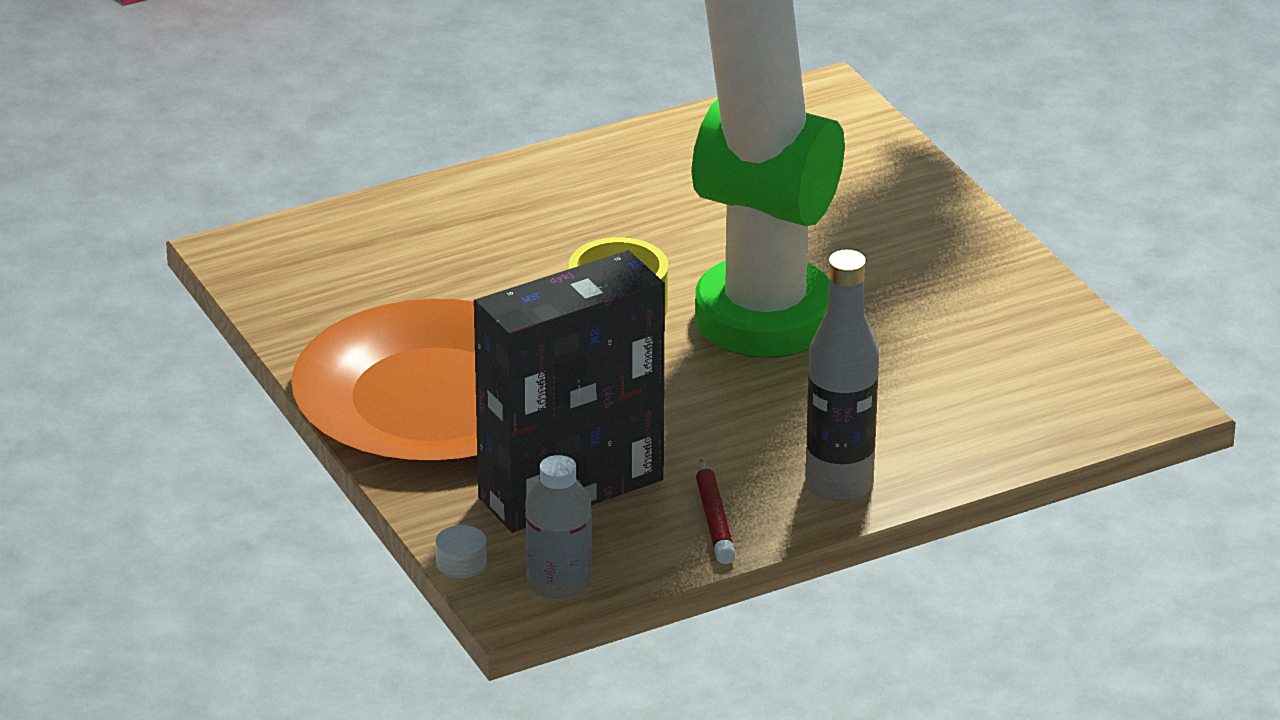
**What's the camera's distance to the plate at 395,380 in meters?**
~3.90 m

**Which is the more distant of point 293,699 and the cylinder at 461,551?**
point 293,699

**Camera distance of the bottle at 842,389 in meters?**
~3.69 m

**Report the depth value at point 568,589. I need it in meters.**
~3.63 m

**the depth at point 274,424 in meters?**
~5.29 m

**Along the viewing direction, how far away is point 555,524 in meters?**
~3.59 m

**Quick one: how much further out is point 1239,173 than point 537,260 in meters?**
~1.70 m

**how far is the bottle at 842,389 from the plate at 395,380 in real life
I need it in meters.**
~0.45 m

